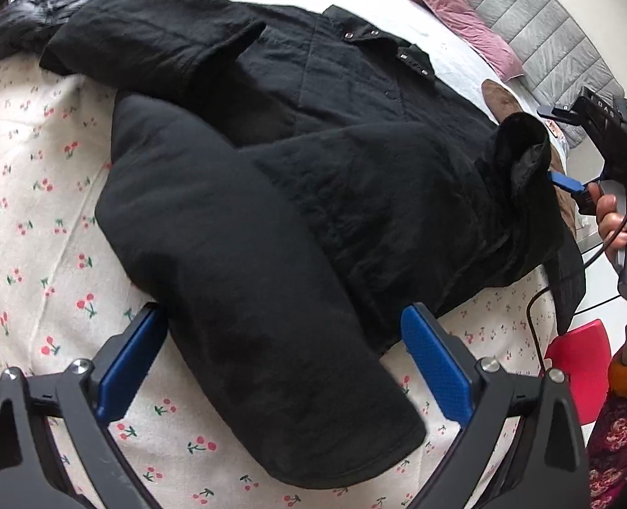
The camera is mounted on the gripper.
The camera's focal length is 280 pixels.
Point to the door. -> No door in this image.
Find a bed and give the pixel. -> (40, 223)
